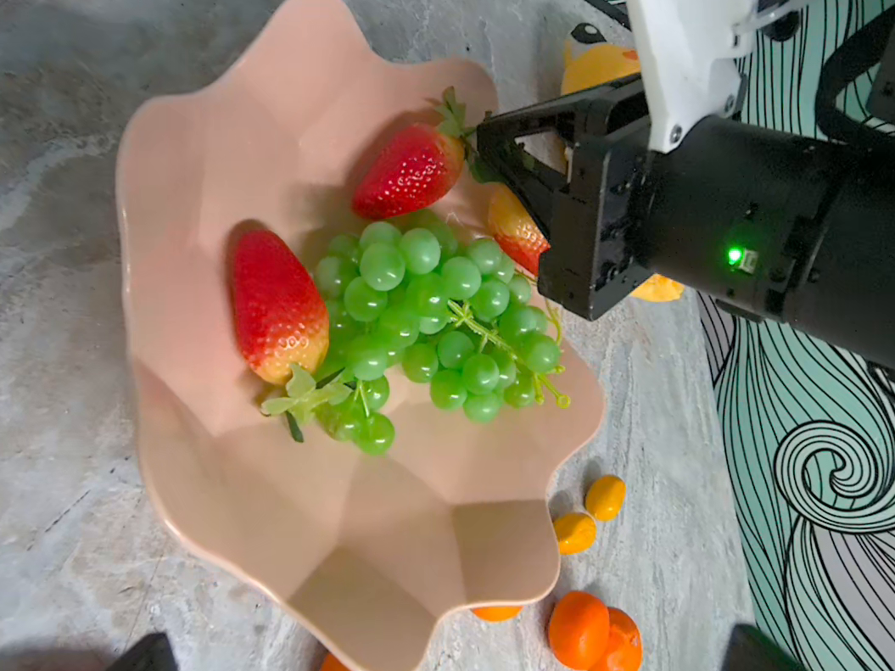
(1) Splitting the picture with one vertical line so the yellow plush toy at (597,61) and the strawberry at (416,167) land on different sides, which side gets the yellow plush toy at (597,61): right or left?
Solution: right
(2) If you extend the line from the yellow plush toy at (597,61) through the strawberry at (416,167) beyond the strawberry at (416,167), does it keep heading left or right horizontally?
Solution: left
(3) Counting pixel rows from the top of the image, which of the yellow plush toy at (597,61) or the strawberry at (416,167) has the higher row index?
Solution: the strawberry
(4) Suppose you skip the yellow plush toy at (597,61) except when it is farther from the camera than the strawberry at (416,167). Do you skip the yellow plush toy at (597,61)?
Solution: no
